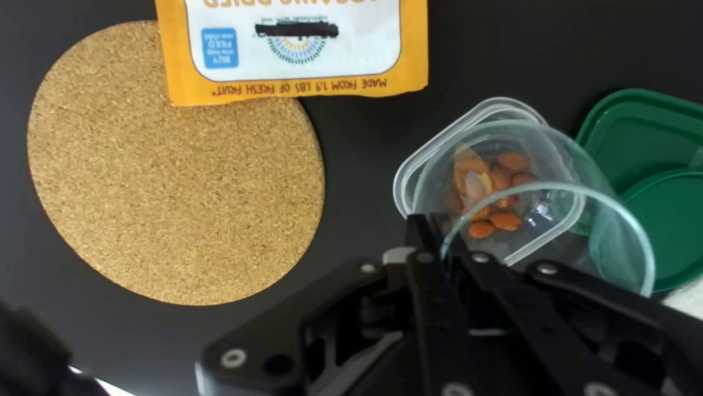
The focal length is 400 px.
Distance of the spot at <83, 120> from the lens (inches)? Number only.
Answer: 9.5
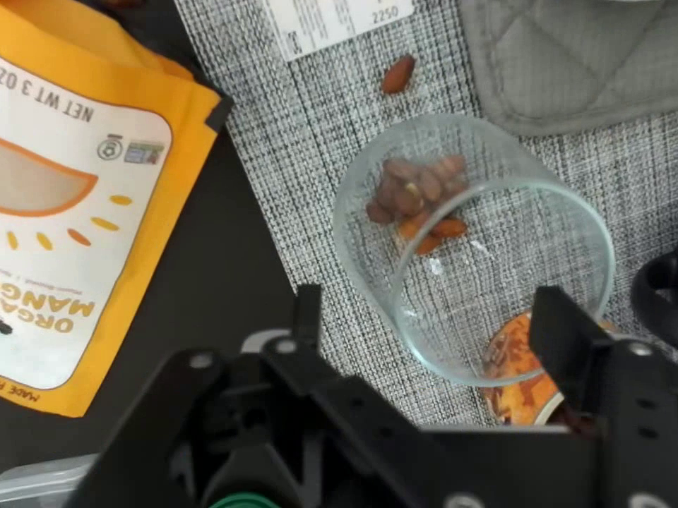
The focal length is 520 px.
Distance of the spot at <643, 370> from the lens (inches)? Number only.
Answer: 4.4
